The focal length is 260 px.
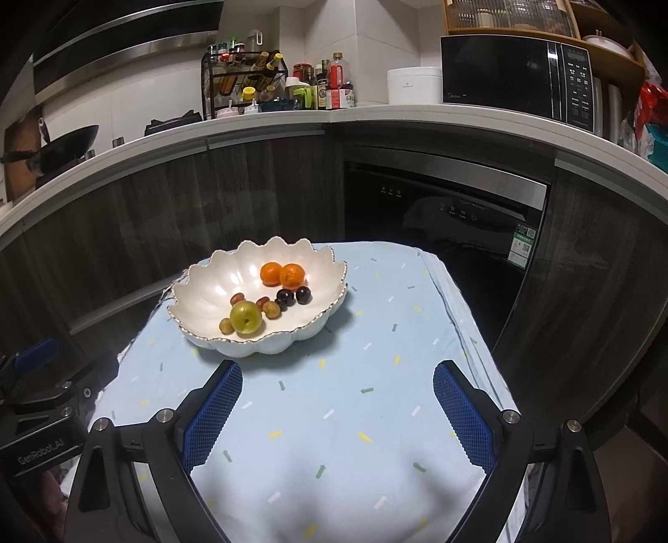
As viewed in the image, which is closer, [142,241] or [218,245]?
[142,241]

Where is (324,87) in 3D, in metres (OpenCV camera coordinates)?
(-0.047, -0.723, 0.726)

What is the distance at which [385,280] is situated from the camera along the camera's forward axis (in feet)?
1.569

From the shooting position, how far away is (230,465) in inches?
7.89

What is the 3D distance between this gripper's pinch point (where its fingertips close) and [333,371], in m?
0.196

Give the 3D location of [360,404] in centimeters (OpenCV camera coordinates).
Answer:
(2.7, 13.2, 27.0)

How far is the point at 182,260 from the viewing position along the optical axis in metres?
0.622

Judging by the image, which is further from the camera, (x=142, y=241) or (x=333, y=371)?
(x=142, y=241)

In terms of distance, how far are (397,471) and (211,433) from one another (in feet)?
0.658

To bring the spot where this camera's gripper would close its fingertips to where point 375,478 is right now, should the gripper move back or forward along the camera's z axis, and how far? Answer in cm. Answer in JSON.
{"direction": "forward", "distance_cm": 6.3}

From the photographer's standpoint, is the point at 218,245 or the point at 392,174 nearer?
the point at 392,174

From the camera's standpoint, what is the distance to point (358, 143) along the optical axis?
661mm

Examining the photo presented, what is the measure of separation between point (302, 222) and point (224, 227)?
25.8 centimetres

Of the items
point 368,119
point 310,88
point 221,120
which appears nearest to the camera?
point 221,120

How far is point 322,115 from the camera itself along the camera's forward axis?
64.2cm

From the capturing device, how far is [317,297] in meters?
0.428

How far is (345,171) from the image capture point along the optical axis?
0.754 meters

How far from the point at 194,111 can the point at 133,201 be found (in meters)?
0.676

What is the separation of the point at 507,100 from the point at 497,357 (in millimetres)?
649

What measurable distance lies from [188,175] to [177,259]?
9.18 inches

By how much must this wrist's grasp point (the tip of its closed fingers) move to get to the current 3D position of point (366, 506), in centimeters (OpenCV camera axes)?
(2.5, 15.8, 3.7)

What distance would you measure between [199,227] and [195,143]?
23.1 cm

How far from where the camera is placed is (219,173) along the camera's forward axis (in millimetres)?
578

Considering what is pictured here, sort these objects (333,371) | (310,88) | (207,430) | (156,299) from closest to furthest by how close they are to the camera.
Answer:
(207,430)
(333,371)
(156,299)
(310,88)

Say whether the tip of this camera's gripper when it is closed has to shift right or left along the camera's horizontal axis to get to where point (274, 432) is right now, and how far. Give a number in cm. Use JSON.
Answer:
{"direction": "left", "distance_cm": 6.9}

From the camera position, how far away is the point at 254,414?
258mm

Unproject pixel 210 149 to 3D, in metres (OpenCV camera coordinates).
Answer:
(-0.324, -0.353, 0.530)
